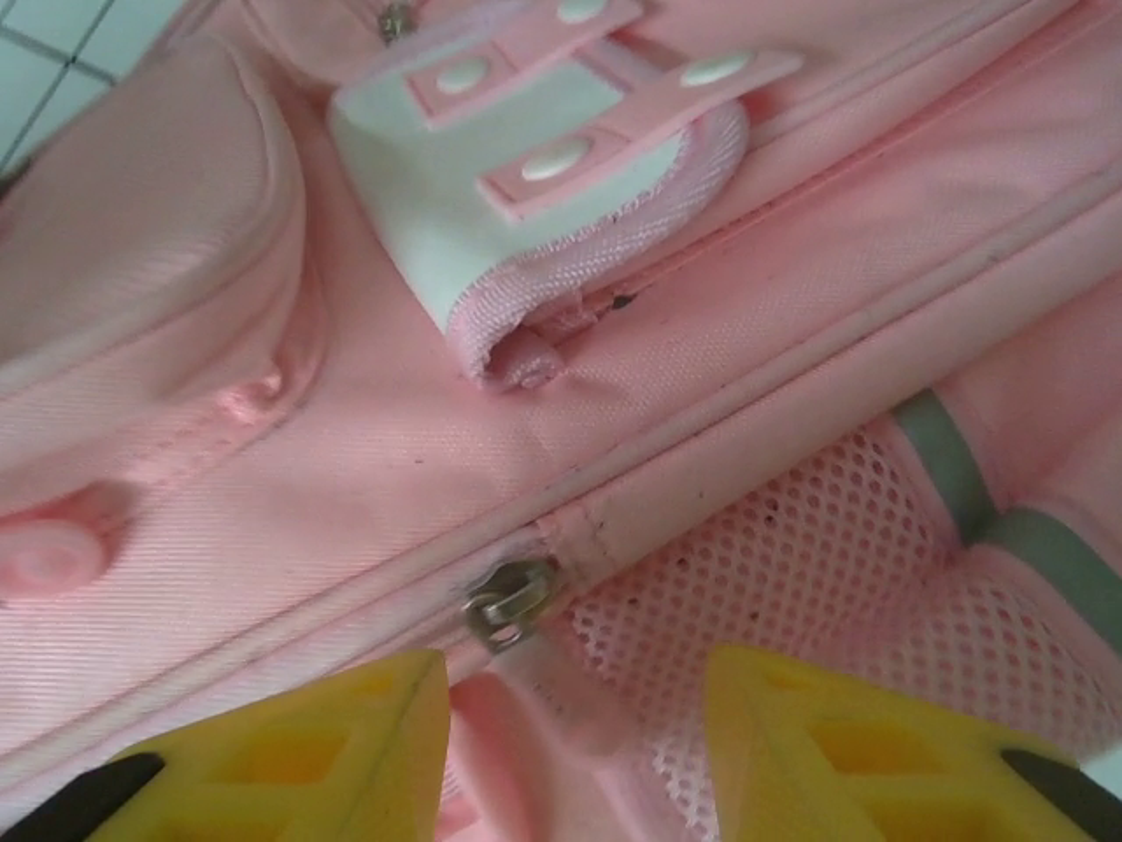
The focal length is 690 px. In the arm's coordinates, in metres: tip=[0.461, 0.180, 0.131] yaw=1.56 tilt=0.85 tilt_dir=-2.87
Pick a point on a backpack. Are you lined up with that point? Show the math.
Backpack: pixel (263, 439)
Going straight down, the gripper lands at: (615, 682)
Offset right in the image ≈ -0.055 m
Offset up in the image ≈ 0.041 m
Image right, in the arm's axes = (cos(yaw), sin(yaw)) = (cos(1.56), sin(1.56)) = (0.011, 1.000)
Image up, in the arm's axes = (-sin(yaw), cos(yaw)) = (-1.000, 0.011)
Move = offset right · image right + offset up · image up = -0.055 · (0.011, 1.000) + 0.041 · (-1.000, 0.011) = (-0.042, -0.055) m
Target = tip + move = (0.461, 0.180) + (-0.042, -0.055) = (0.419, 0.125) m
Length of the move = √((-0.042)² + (-0.055)²) = 0.069 m
Lined up (within 0.02 m)? 0.069 ≥ 0.02, so no
